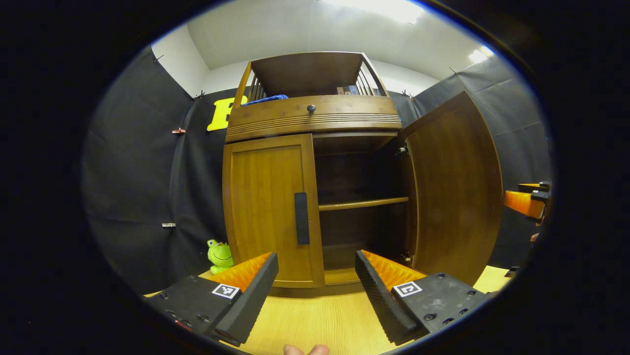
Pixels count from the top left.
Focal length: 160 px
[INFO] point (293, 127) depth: 43.6 cm
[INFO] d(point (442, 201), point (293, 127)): 45.0 cm
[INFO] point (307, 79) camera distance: 73.3 cm
